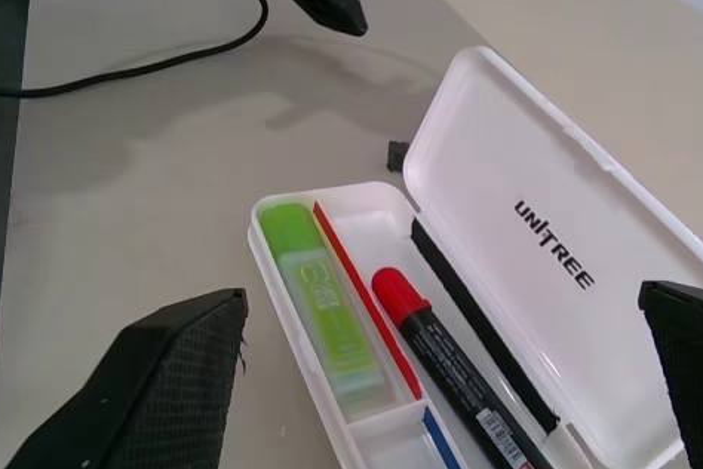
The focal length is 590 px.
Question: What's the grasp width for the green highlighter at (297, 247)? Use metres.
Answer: My estimate is 0.023 metres.

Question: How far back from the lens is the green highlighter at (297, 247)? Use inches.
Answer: Approximately 11.4 inches.

